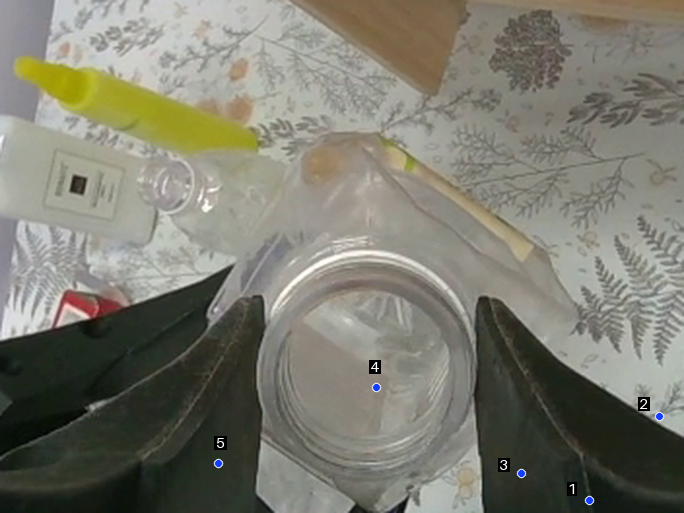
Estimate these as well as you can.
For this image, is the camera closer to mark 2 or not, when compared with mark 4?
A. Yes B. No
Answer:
B
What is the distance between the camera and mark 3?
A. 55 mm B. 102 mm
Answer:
B
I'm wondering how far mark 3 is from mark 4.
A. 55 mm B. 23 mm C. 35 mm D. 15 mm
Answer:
C
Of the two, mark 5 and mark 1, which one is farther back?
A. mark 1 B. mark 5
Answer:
B
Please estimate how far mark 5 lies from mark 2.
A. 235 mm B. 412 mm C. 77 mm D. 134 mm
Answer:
B
